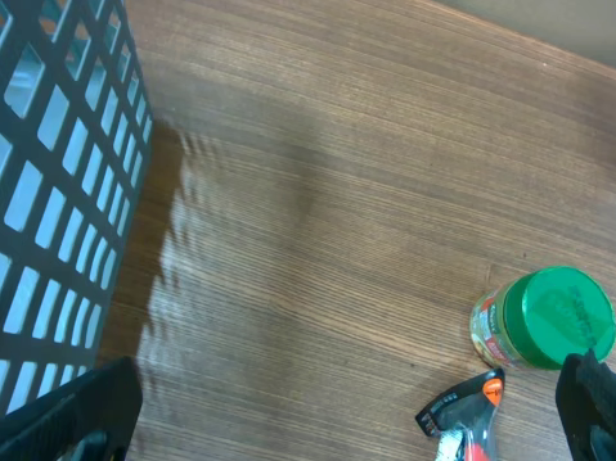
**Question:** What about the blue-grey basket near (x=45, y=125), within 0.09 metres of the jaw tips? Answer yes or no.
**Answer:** no

